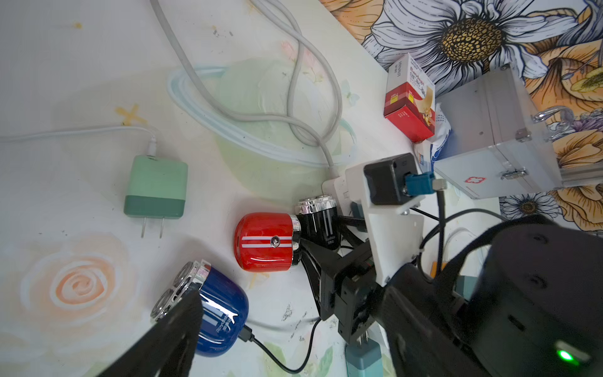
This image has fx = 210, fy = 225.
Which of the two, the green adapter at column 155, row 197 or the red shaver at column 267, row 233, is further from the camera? the red shaver
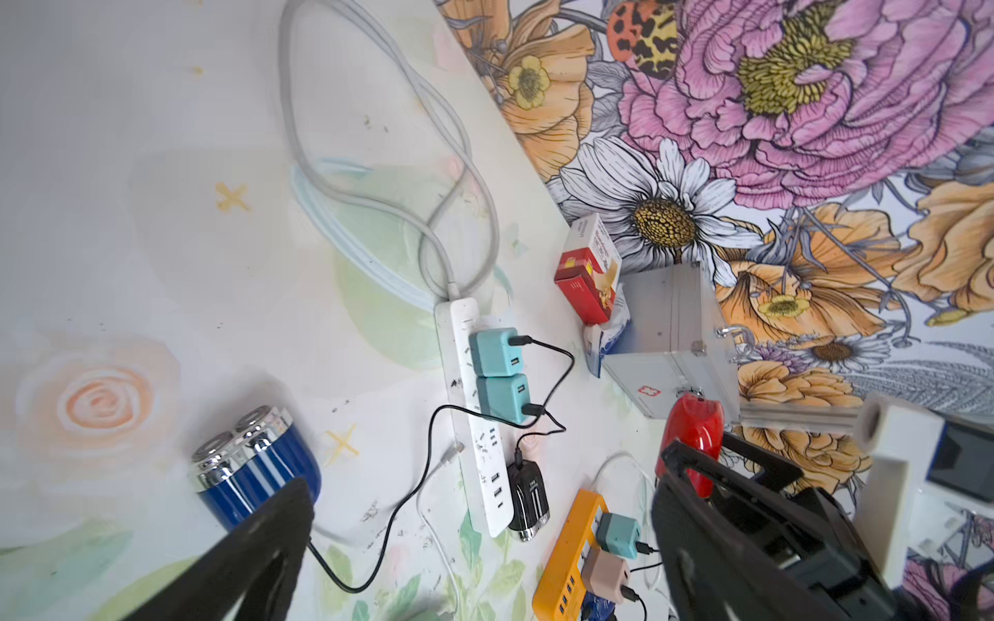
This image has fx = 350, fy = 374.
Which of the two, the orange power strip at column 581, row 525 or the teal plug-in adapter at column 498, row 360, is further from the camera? the orange power strip
